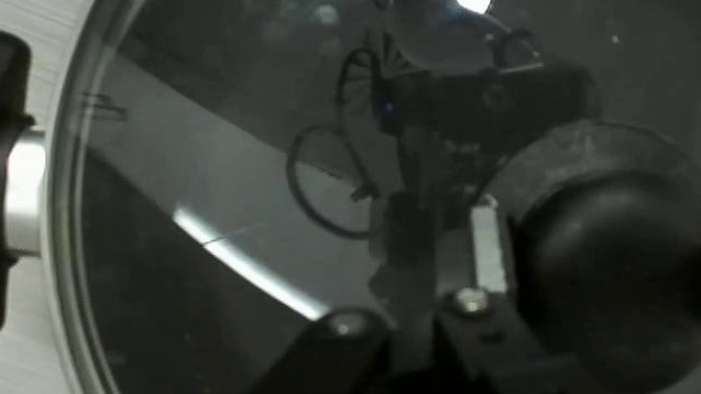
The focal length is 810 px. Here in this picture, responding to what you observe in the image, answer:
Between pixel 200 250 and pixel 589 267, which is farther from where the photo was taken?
pixel 200 250

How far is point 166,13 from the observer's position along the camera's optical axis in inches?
8.41

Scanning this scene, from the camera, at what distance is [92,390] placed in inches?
9.11

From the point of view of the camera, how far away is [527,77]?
206 millimetres

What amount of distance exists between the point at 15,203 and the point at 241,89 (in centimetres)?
6.3

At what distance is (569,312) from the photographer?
152 millimetres

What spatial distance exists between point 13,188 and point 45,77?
10.6 centimetres

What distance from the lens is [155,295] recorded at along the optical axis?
22.7cm

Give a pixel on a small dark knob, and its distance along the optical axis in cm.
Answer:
(624, 267), 15.1 cm

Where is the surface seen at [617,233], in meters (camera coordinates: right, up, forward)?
(0.052, -0.007, 0.152)

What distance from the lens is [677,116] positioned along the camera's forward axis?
205 mm

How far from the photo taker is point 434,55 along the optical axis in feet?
0.680

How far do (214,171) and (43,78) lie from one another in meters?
0.124

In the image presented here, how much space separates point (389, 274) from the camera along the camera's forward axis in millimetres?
217

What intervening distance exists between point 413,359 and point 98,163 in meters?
0.131

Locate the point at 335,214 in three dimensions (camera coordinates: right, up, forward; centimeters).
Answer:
(-0.4, -0.4, 21.8)

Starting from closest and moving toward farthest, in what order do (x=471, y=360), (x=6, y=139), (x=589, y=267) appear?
(x=471, y=360)
(x=589, y=267)
(x=6, y=139)
